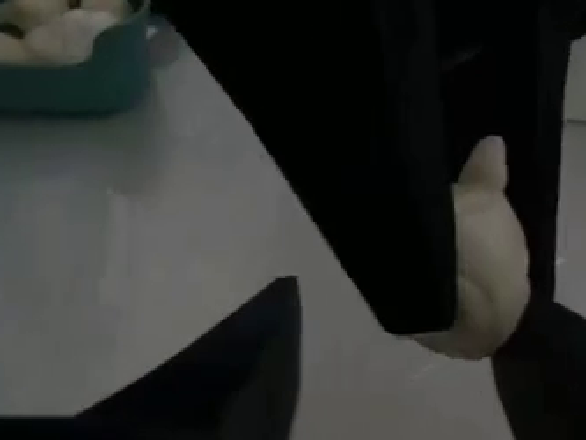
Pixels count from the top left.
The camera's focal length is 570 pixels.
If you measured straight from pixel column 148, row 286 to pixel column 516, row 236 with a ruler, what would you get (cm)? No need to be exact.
approx. 27 centimeters
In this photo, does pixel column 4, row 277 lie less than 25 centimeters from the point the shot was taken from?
no
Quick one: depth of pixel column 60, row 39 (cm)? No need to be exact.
approx. 37 centimeters
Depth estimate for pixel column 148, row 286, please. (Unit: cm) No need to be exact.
approx. 33 centimeters
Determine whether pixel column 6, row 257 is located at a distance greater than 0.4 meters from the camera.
no
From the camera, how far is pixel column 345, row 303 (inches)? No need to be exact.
approx. 13 inches
